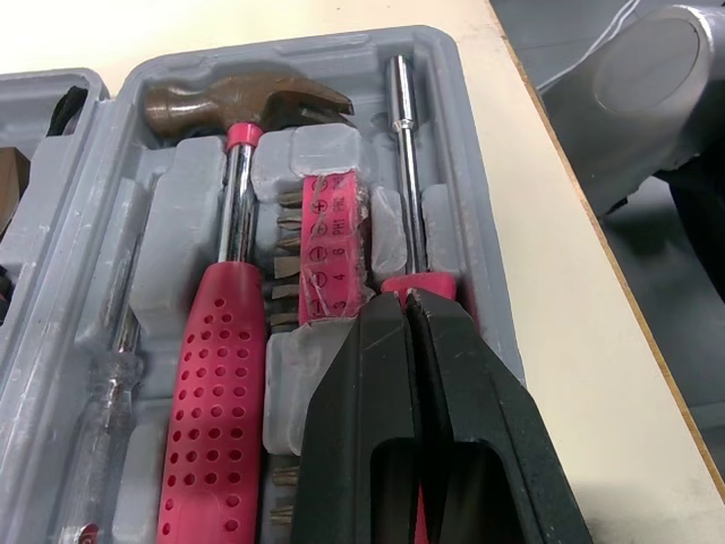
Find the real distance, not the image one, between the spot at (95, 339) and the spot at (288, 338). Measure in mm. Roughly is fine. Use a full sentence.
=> The segment joining the spot at (95, 339) and the spot at (288, 338) has a length of 50 mm.
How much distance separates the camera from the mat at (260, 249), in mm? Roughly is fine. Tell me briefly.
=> I can't find the mat in this picture.
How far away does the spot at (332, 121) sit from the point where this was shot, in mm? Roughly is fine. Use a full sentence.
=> From where the picture was taken, the spot at (332, 121) is about 146 mm away.
